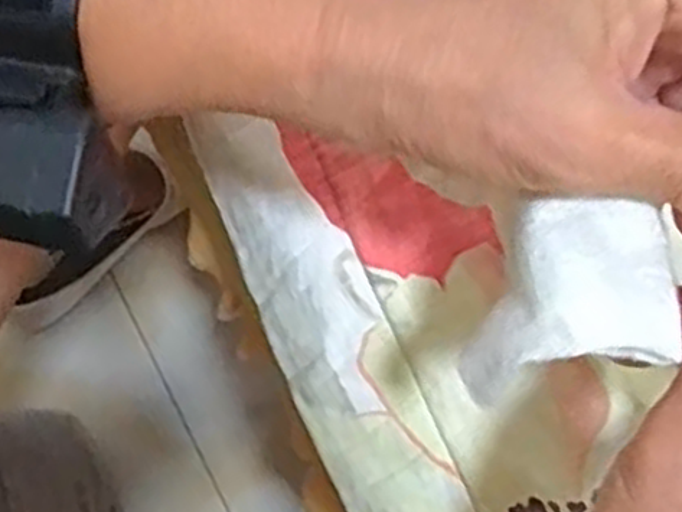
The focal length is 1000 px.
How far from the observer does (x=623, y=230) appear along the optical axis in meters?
0.258

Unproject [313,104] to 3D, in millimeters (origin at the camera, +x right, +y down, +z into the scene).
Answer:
(-7, -39, 254)

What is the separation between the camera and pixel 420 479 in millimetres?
366

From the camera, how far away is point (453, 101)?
0.780 feet

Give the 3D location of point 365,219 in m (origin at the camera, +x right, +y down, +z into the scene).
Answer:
(0.009, -0.014, 0.373)

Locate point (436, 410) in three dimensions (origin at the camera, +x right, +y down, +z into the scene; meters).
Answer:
(0.034, 0.055, 0.364)

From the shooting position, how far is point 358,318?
371 millimetres

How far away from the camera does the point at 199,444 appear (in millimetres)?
817

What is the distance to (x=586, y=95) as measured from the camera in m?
0.232

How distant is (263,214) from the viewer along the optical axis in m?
0.382

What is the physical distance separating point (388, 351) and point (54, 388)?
516mm

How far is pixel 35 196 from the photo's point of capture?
25.1 cm

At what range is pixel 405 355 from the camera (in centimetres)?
36.7

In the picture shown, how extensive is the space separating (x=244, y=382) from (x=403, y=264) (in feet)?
1.514
